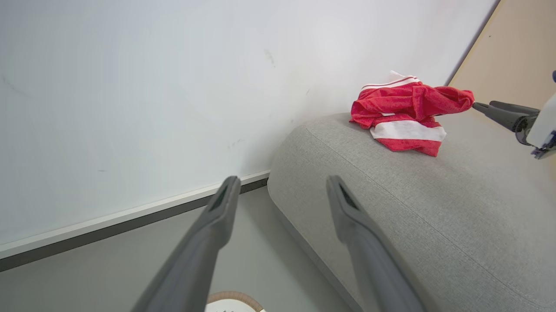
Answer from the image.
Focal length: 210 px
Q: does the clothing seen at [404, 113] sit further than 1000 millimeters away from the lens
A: no
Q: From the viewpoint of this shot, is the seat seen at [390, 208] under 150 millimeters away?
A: no
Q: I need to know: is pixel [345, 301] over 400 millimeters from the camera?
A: yes
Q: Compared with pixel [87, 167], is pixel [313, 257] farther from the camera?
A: yes
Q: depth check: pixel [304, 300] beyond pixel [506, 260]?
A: yes
